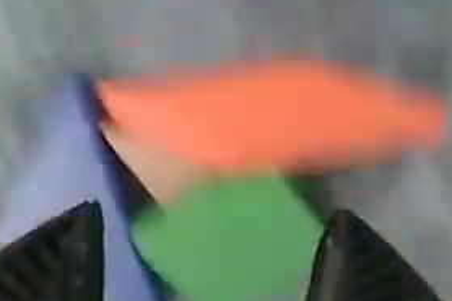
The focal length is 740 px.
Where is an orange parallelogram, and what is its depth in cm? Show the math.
Pixel: (272, 113)
Opposite edges: (109, 120), (443, 109)
Apparent size = sqrt((443 - 109)^2 + (120 - 109)^2) = 334 px
Physical size: about 7.2 cm
Depth = focal length * physical size / apparent size = 740 * 7.2 / 334 = 16.0 cm
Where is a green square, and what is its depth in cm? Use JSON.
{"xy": [226, 246], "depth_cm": 16.6}
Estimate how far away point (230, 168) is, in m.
0.16
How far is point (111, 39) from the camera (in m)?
0.17
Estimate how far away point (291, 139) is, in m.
0.16
